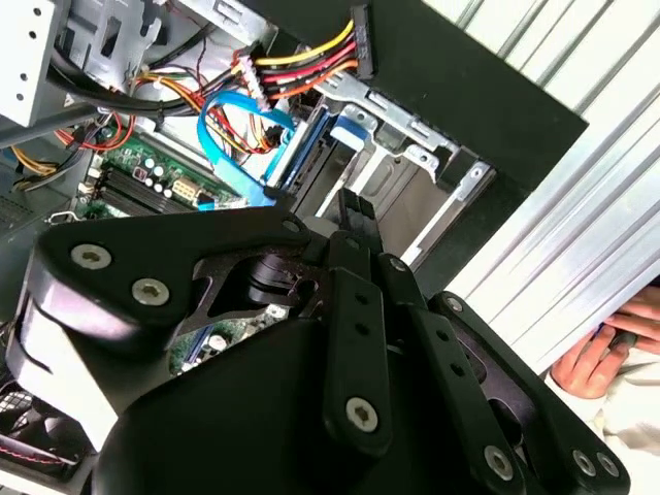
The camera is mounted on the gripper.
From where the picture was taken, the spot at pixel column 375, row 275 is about 5.0 in away.
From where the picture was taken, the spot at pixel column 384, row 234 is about 13.9 in away.
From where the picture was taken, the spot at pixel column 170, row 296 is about 2.8 in away.
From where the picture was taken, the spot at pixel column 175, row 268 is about 3.1 in away.
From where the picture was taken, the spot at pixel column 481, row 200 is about 7.4 in away.
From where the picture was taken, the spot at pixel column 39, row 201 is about 14.4 in away.
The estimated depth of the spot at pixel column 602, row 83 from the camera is 12.6 in.
